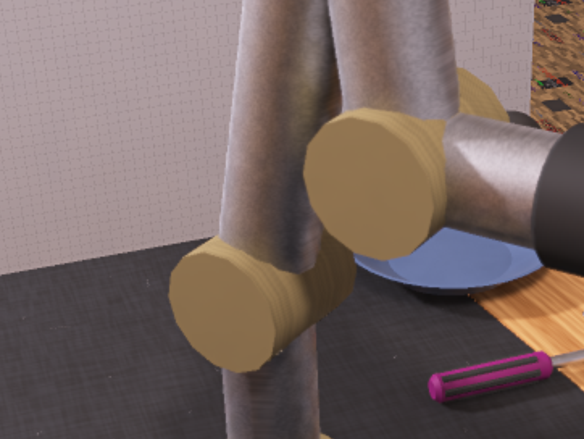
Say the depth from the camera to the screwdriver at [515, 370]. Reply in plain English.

The range from the camera to the screwdriver at [515, 370] is 844 mm.

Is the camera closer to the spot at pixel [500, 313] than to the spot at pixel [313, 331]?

no

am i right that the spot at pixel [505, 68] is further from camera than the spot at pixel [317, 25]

yes

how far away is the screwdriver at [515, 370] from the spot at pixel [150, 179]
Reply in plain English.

A string stretched from the spot at pixel [150, 179] to the screwdriver at [515, 370] would measure 647 mm.

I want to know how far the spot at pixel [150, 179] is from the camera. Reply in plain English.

The estimated depth of the spot at pixel [150, 179] from the camera is 1415 mm.

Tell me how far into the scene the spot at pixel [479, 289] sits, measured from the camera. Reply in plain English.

The distance from the camera to the spot at pixel [479, 289] is 943 mm.

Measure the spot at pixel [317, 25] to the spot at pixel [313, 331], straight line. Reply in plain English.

The distance of the spot at pixel [317, 25] from the spot at pixel [313, 331] is about 173 mm.

